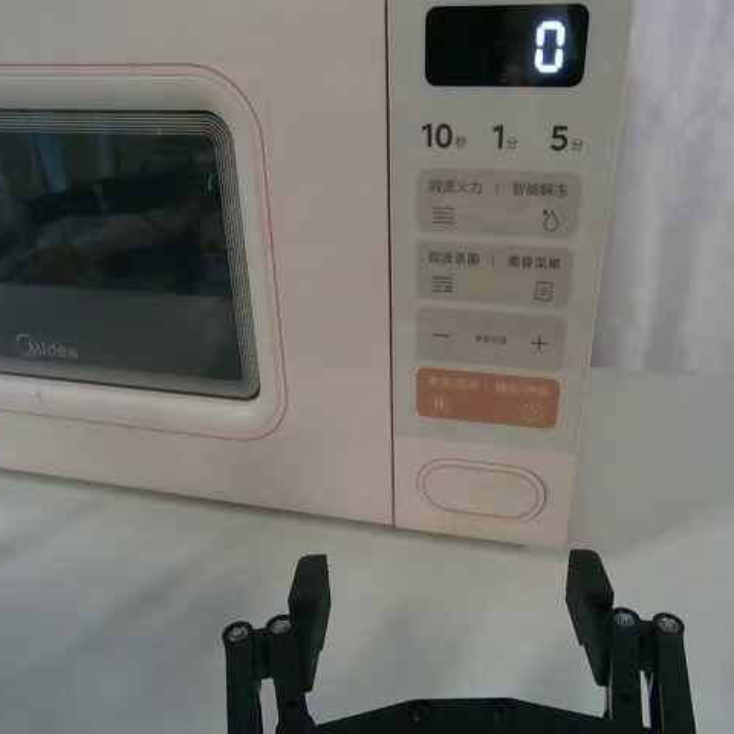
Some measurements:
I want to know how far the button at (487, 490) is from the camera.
Approximately 26.8 centimeters.
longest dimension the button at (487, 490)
Approximately 5.7 centimeters.
